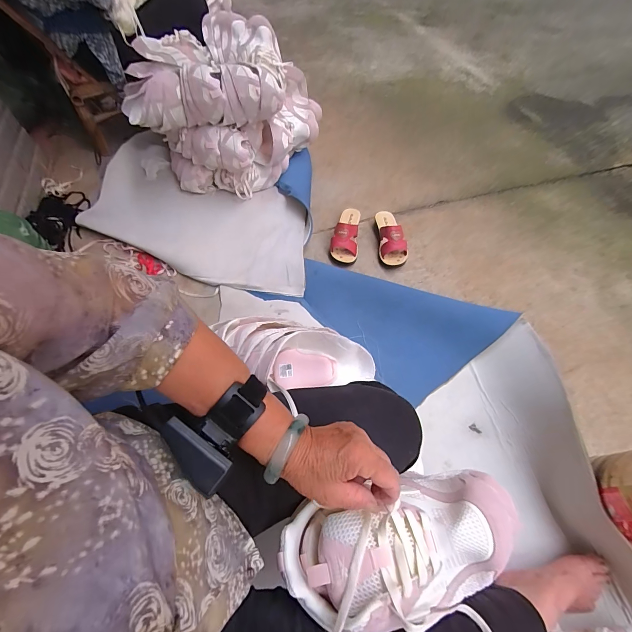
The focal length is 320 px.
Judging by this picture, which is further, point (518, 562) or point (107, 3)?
point (107, 3)

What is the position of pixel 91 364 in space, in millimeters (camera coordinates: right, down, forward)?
(-163, 35, 236)

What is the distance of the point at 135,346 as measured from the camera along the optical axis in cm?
24.4

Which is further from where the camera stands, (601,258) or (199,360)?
(601,258)

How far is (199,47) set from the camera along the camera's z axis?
100.7 centimetres

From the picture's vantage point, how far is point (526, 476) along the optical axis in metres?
0.681

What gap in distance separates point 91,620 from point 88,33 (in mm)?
1467

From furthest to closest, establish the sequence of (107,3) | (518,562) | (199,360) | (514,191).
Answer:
(514,191) > (107,3) > (518,562) > (199,360)

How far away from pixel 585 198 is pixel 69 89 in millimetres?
1928

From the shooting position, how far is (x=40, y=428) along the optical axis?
16.9 centimetres

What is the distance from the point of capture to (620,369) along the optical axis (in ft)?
2.788

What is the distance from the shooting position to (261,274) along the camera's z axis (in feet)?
3.162

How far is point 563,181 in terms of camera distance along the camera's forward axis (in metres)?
1.296

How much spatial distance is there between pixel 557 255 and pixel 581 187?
476mm

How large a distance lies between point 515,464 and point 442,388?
0.209m

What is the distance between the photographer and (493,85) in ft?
5.806

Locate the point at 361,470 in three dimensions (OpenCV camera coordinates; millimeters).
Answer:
(39, 132, 278)

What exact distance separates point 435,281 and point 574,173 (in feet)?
3.052

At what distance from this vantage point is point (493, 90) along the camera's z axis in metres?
1.738

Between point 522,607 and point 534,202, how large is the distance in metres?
1.217

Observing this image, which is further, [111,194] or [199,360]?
[111,194]

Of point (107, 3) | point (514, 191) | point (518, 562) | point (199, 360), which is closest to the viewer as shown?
point (199, 360)

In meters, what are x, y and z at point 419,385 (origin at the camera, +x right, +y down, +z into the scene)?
(0.257, 0.174, 0.809)
